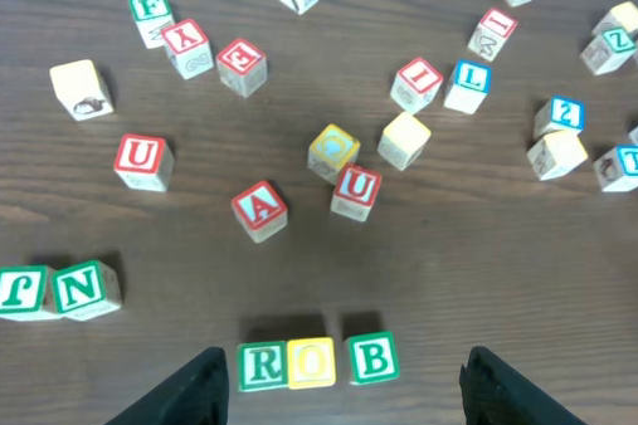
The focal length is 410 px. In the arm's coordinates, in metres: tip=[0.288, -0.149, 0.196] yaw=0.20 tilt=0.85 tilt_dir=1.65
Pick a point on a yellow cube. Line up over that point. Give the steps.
Yellow cube: at (334, 149)
Going straight down, the gripper lands at: (301, 382)
Error right in the picture ≈ 0.017 m
Error up in the picture ≈ 0.168 m
Picture right, in the arm's axes = (cos(yaw), sin(yaw)) = (cos(0.20), sin(0.20)) = (0.980, 0.199)
Picture up, in the arm's axes = (-sin(yaw), cos(yaw)) = (-0.199, 0.980)
Move = error right × picture right + error up × picture up = 0.017 × (0.980, 0.199) + 0.168 × (-0.199, 0.980) = (-0.017, 0.168) m
New position = tip + move = (0.288, -0.149) + (-0.017, 0.168) = (0.271, 0.019) m
Distance to move = √((-0.017)² + 0.168²) = 0.169 m
Lined up before the move (within 0.02 m)? 0.169 ≥ 0.02, so no
